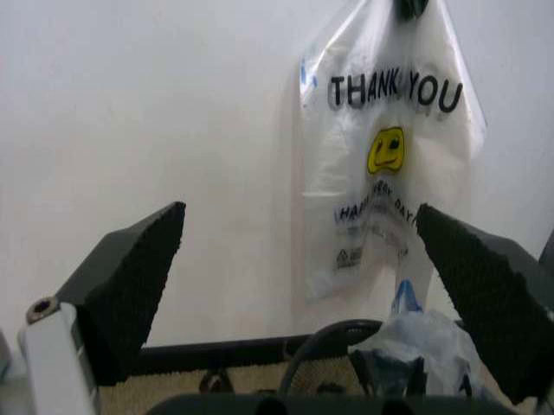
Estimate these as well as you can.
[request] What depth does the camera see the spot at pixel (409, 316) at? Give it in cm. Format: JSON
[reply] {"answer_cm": 29.7}
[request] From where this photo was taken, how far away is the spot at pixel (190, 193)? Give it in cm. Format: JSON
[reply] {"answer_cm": 44.8}
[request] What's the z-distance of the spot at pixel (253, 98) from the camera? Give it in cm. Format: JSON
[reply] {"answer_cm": 41.7}
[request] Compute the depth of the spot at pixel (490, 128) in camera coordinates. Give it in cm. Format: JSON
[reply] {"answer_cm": 51.8}
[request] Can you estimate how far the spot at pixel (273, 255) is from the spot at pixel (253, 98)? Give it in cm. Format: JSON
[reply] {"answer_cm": 21.3}
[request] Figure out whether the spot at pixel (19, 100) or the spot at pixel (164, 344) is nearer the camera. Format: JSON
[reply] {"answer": "spot at pixel (19, 100)"}
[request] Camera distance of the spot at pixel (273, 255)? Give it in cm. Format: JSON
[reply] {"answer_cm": 51.8}
